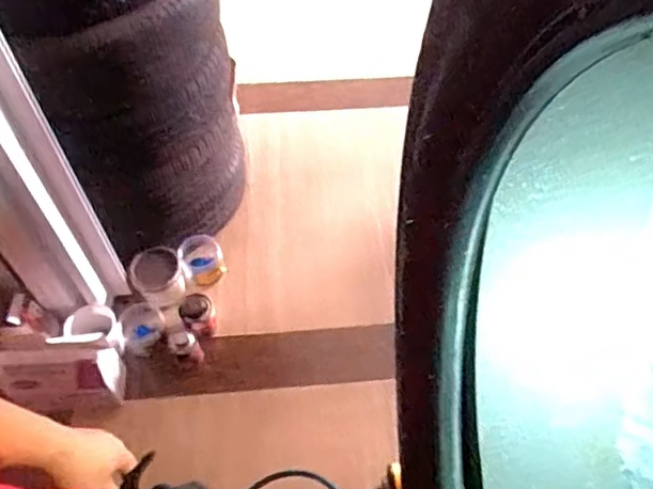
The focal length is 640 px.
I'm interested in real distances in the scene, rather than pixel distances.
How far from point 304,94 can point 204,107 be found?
0.715 m

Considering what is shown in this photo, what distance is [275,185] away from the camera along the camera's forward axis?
1.920 metres

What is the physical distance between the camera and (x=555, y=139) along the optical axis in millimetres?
429

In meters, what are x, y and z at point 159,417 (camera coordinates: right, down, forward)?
(-0.393, 0.410, 1.525)

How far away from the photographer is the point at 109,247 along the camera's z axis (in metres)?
1.526

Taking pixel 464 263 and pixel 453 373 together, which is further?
pixel 453 373

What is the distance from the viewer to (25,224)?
1.340m

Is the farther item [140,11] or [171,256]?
[171,256]

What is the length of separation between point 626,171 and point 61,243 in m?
1.245

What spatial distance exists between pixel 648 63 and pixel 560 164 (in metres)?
0.091

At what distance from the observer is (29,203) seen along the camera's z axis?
4.305 ft

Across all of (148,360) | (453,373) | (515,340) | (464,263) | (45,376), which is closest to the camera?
(464,263)

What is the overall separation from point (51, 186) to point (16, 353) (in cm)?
36.0

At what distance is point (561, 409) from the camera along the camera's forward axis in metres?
0.566

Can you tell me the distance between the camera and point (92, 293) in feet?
4.998

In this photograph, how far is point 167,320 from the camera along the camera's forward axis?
1.608 metres

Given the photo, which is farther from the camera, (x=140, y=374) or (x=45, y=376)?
(x=140, y=374)

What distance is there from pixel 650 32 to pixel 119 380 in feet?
4.643

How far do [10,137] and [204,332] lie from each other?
676mm

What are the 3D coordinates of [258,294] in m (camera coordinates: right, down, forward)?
(-0.189, 0.138, 1.783)

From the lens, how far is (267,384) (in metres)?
1.566

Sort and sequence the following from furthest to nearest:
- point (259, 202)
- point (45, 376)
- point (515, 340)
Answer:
point (259, 202), point (45, 376), point (515, 340)

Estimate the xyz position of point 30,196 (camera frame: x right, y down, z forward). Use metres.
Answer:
(-0.594, -0.096, 1.303)
